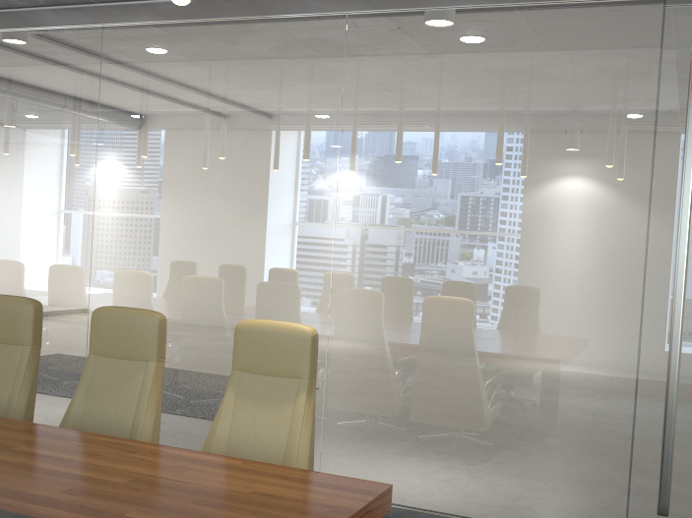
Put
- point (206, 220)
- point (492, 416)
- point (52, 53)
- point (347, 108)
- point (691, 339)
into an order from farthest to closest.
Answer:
point (52, 53) → point (206, 220) → point (347, 108) → point (492, 416) → point (691, 339)

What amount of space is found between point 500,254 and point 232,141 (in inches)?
81.6

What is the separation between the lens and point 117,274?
6.56 meters

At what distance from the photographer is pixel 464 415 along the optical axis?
559cm

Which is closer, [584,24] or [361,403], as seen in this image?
[584,24]

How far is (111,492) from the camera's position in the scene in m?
2.98

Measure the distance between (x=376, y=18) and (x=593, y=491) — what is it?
3.31m

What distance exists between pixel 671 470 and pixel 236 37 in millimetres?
4000

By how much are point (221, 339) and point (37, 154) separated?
2.17 m

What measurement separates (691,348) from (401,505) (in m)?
2.07

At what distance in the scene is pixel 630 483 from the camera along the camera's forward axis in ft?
17.1

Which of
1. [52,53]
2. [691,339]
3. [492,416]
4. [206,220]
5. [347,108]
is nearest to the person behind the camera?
[691,339]

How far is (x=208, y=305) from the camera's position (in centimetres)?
628

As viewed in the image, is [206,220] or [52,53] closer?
[206,220]

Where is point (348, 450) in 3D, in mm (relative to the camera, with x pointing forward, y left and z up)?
(5879, -19, -1297)

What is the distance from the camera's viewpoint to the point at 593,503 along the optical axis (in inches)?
209

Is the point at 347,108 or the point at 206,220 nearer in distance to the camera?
the point at 347,108

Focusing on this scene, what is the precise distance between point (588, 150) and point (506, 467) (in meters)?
2.02

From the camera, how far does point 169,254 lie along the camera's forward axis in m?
6.40

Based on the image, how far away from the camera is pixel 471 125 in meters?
5.58

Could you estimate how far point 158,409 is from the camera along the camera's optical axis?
14.2 ft

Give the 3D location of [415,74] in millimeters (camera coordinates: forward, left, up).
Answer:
(5716, -453, 1204)

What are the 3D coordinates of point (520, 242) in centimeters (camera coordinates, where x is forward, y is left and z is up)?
(547, -108, 10)
